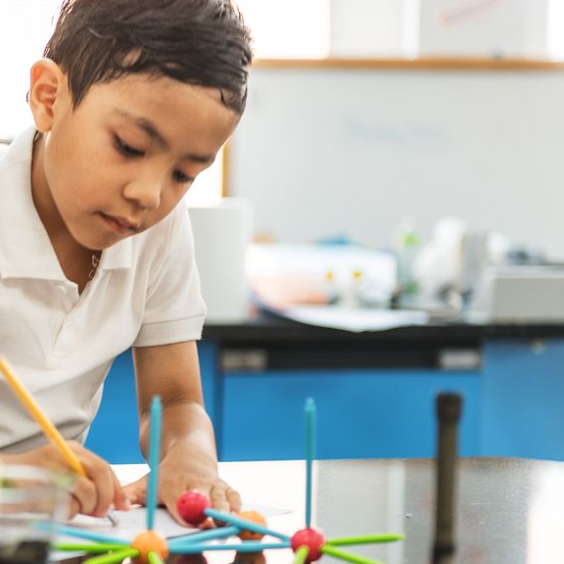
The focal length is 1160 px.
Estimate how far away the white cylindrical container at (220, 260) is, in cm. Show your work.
Edges: (219, 199), (233, 322)
Actual span: about 26.1 cm
Apparent span = sqrt((233 - 219)^2 + (322 - 199)^2) = 124 px
Distance = focal length * actual span / apparent span = 1160 * 26.1 / 124 = 244.2 cm
